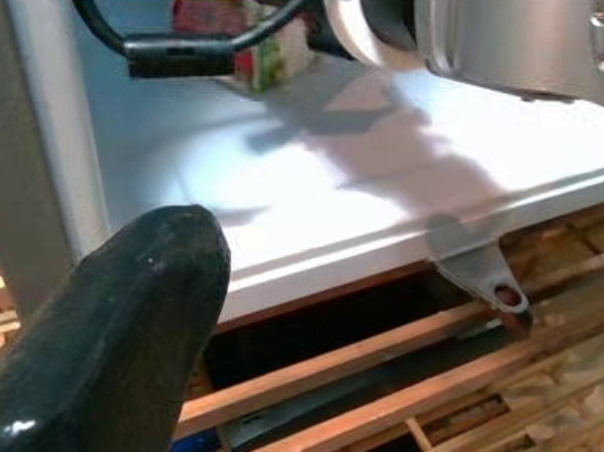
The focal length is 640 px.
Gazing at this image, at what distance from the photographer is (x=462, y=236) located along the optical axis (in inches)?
12.79

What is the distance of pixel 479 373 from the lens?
0.937 ft

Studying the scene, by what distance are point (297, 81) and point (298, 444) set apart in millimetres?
190

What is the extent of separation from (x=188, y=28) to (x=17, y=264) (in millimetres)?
176

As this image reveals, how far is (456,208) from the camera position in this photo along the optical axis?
316mm

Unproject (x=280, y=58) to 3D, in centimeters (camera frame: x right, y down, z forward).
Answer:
(-1.2, -9.4, 34.9)

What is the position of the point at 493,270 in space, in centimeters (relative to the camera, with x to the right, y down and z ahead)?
(10.1, 2.4, 32.3)

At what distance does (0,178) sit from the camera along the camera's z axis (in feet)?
0.662

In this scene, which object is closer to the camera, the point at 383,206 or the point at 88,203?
the point at 88,203

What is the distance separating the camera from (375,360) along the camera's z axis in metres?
0.287

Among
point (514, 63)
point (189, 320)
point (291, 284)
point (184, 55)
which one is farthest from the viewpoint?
point (291, 284)

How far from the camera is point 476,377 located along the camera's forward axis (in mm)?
286

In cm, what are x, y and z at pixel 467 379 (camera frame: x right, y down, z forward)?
(7.5, 7.0, 28.4)

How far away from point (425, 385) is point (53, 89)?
0.194 m

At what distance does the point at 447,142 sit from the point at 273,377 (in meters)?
0.149

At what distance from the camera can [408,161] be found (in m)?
0.317

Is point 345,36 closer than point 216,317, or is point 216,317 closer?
point 216,317

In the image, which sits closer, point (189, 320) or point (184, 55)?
point (189, 320)

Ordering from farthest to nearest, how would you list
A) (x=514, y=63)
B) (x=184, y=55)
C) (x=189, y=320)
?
(x=184, y=55) > (x=514, y=63) > (x=189, y=320)

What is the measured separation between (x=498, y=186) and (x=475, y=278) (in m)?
0.051

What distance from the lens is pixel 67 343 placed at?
0.066 m

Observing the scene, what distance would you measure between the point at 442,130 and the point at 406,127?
0.020 metres

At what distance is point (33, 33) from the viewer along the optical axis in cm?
17.4
